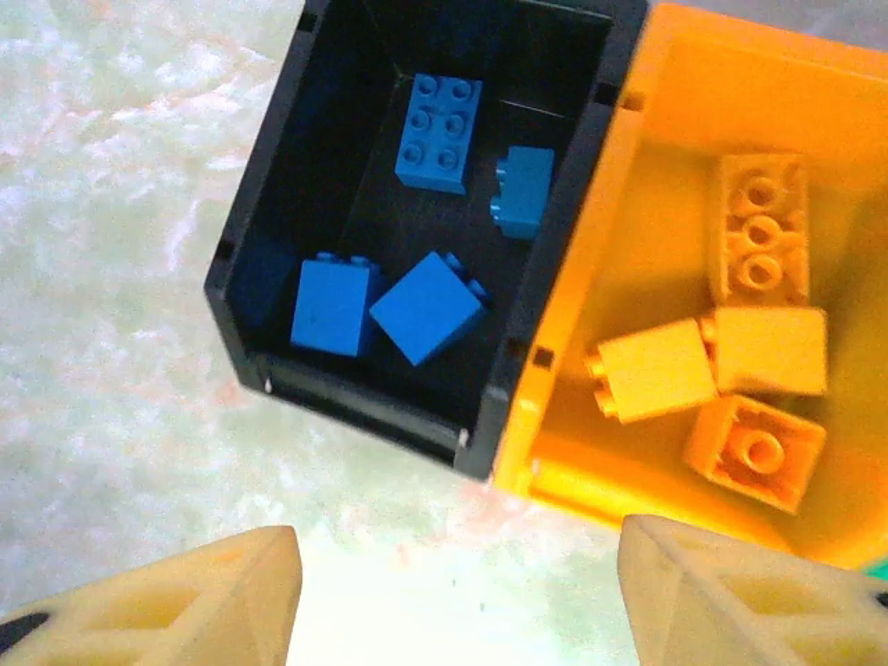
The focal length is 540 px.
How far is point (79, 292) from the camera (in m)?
0.300
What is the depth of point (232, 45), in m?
0.292
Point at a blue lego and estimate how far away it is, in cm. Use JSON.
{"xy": [436, 139], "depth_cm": 24.6}
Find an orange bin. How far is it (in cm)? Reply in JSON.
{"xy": [719, 86], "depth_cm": 19.2}
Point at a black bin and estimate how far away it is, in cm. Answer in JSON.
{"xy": [322, 190], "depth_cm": 23.9}
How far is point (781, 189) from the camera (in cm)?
21.8
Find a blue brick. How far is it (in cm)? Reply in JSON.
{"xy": [337, 294], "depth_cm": 23.6}
